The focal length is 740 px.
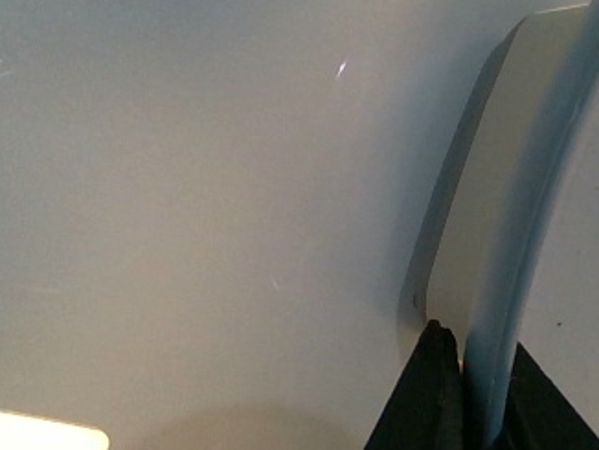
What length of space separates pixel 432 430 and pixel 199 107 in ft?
1.08

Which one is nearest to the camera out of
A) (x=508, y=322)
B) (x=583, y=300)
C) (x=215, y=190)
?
(x=508, y=322)

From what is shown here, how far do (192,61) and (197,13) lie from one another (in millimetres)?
25

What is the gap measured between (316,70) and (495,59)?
14.0cm

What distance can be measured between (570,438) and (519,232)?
2.4 centimetres

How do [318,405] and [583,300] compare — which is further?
[318,405]

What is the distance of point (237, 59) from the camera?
1.301 feet

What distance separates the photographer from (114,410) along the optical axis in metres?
0.38

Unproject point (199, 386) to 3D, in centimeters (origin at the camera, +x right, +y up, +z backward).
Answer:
(-5.1, -8.4, -39.9)

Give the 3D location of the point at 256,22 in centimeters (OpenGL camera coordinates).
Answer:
(-2.3, 11.0, -40.0)

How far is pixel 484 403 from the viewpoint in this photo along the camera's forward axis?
0.08 meters

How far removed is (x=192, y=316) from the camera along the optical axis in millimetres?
394

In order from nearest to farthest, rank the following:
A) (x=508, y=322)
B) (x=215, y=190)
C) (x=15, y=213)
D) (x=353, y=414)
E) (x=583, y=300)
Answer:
(x=508, y=322), (x=583, y=300), (x=15, y=213), (x=215, y=190), (x=353, y=414)

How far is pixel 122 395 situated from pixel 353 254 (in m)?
0.15

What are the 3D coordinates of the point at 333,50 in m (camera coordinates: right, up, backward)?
(0.020, 0.101, -0.424)

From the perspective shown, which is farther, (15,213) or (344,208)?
(344,208)

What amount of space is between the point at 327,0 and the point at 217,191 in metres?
0.13

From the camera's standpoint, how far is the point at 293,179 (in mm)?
417

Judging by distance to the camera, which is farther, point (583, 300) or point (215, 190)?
point (215, 190)

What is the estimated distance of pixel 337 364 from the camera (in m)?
0.44

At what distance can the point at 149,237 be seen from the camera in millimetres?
381

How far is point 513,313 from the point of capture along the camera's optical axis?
85mm

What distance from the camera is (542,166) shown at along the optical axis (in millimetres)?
83
